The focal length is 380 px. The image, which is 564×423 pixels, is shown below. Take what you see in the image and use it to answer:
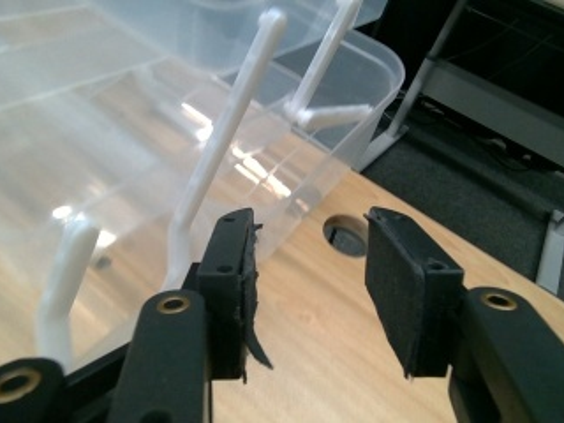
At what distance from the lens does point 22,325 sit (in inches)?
9.48

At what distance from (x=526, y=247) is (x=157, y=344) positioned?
1624mm

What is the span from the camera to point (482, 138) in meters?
1.802

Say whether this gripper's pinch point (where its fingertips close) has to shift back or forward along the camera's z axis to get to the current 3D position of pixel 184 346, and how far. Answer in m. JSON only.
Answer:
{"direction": "back", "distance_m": 0.054}

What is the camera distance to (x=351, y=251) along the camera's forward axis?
342mm

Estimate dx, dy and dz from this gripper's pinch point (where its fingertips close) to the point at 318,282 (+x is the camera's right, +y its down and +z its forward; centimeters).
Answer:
(2.1, 5.0, 19.2)

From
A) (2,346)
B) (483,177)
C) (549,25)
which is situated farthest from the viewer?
(483,177)

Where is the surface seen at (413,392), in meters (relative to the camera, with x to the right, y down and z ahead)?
(0.090, 0.124, 0.262)

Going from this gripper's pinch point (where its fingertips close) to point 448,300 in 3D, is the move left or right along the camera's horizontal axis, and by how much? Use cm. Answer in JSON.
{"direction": "right", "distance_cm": 2.4}

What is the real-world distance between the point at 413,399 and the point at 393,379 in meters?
0.017

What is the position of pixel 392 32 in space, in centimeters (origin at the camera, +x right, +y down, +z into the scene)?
(50.5, -82.1, 175.2)

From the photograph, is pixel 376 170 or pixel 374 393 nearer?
pixel 374 393

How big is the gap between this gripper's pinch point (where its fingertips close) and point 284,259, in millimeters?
202

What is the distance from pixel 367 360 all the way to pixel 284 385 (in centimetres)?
6.4

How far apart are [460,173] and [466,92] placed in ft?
1.169

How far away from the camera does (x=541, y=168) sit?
5.698ft

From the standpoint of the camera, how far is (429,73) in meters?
1.450

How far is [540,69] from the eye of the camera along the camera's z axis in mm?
1471

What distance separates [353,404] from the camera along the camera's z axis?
247 mm

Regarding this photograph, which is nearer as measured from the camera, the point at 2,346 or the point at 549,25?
the point at 2,346

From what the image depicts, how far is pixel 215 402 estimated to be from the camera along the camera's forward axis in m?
0.229

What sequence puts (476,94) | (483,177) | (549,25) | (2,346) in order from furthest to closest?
1. (483,177)
2. (476,94)
3. (549,25)
4. (2,346)

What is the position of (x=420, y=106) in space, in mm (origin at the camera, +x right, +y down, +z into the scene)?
(679, -515, 1880)

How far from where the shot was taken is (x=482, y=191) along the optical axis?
5.171 ft

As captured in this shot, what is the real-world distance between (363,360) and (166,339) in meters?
0.238

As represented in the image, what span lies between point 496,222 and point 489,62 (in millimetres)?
642

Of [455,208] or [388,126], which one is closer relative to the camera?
[455,208]
